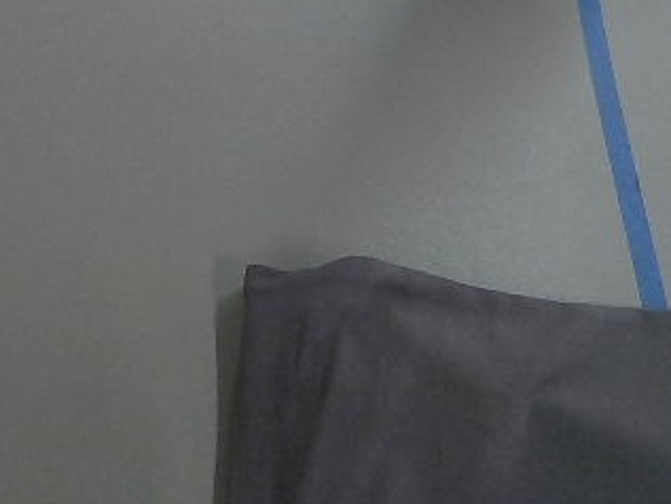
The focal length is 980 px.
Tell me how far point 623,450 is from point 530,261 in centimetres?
6.8

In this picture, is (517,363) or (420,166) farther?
(420,166)

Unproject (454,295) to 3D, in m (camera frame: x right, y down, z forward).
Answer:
(0.038, 0.014, 0.321)

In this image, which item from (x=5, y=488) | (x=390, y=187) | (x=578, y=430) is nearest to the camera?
(x=5, y=488)

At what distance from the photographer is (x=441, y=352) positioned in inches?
12.17

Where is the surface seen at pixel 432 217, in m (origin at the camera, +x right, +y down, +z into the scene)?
(0.033, -0.012, 0.333)

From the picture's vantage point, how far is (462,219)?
1.102 ft

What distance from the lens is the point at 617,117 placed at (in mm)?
376

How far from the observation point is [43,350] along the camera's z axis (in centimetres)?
27.5

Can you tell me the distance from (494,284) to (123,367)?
0.12 m

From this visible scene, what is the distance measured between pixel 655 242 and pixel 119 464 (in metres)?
0.20

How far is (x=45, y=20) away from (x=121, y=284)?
0.10 m

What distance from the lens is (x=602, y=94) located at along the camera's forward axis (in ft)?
1.25

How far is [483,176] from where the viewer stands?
346mm

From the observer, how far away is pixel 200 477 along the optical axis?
272mm

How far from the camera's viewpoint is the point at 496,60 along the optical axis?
1.222 ft

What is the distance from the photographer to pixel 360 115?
34.4 cm

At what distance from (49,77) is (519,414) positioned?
7.24 inches

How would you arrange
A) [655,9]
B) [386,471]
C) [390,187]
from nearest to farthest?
[386,471] → [390,187] → [655,9]

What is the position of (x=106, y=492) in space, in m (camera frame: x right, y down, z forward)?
(-0.061, 0.065, 0.263)

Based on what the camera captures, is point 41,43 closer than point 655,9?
Yes

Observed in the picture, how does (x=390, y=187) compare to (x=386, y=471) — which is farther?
(x=390, y=187)
